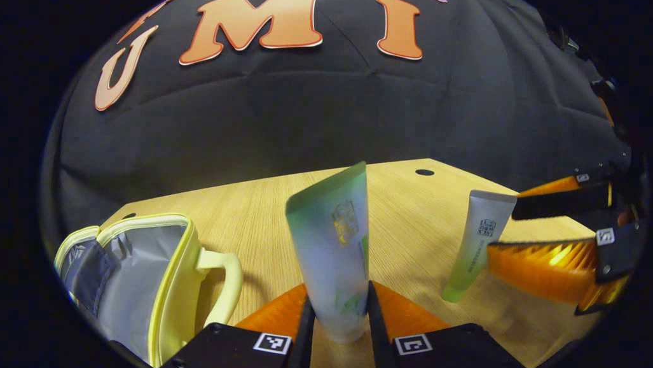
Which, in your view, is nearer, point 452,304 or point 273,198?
point 452,304

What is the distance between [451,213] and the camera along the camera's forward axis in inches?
12.56

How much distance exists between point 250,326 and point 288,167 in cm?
53.3

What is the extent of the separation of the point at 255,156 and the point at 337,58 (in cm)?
38.0

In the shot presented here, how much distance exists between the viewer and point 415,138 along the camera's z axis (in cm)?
60.2

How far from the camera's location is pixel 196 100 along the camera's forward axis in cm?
41.4

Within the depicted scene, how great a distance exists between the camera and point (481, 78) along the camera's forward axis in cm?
40.7

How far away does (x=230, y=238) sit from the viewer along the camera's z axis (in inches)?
12.01

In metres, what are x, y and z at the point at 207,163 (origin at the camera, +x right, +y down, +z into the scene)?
(-0.342, -0.070, 0.512)

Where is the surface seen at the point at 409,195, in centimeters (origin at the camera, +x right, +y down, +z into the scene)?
(17.4, 2.7, 40.2)

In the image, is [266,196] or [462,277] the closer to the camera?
[462,277]

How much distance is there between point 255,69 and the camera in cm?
42.1

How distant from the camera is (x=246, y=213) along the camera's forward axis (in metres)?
0.383

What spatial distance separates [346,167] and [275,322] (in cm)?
56.5

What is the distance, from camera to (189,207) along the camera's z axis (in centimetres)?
42.8

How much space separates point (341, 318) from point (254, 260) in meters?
0.191

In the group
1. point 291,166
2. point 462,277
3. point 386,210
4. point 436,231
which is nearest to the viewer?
point 462,277

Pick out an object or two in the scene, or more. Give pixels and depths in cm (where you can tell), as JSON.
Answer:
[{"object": "smaller tube", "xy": [479, 244], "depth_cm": 11.5}, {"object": "yellow suitcase", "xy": [153, 276]}, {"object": "big green-and-white tube", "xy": [331, 244], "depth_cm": 8.3}, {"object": "light wooden table", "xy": [407, 218], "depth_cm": 32.0}]
